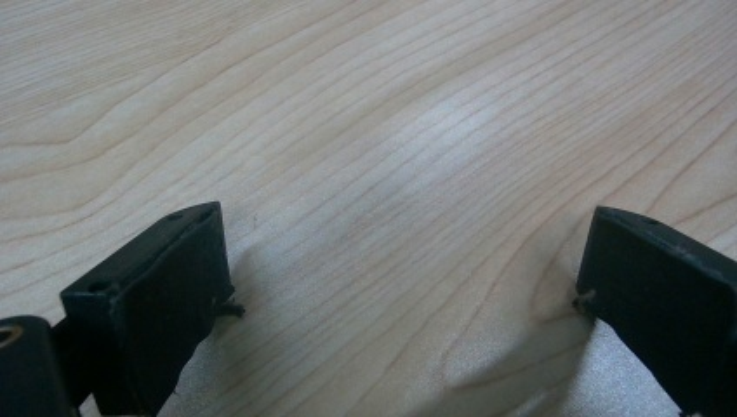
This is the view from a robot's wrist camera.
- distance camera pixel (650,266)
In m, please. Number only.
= 0.069
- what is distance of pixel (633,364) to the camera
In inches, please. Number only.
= 3.6
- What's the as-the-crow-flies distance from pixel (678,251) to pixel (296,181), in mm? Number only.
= 90
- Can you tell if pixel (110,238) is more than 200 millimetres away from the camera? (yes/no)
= No.
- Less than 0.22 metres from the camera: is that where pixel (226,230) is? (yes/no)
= Yes.
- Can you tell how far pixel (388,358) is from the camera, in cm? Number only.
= 9.1
